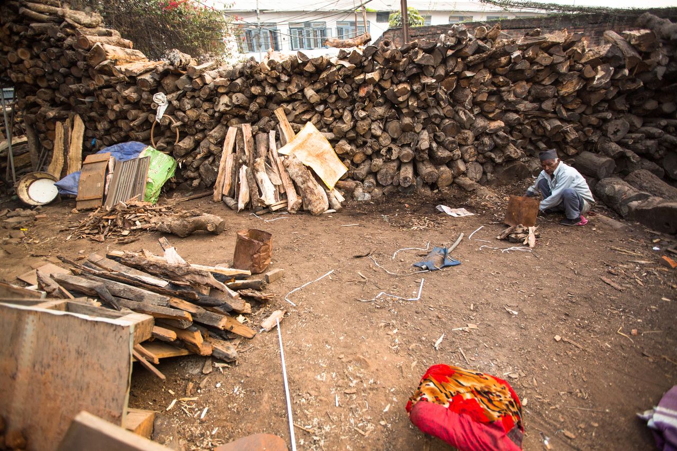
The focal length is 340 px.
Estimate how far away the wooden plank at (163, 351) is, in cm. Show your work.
Edges: (145, 349), (189, 352)
Actual size ~ 35.1 cm
Apparent size = sqrt((189 - 145)**2 + (352 - 349)**2) = 44 px
Depth = focal length * actual size / apparent size = 340 * 35.1 / 44 = 271.2 cm
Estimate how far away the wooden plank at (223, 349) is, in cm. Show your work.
Edges: (204, 340), (236, 351)
Actual size ~ 28.4 cm
Apparent size = sqrt((236 - 204)**2 + (351 - 340)**2) = 34 px
Depth = focal length * actual size / apparent size = 340 * 28.4 / 34 = 284.0 cm
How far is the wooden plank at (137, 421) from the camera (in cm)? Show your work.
Edges: (124, 420), (153, 425)
Actual size ~ 18.5 cm
Apparent size = sqrt((153 - 124)**2 + (425 - 420)**2) = 29 px
Depth = focal length * actual size / apparent size = 340 * 18.5 / 29 = 216.9 cm
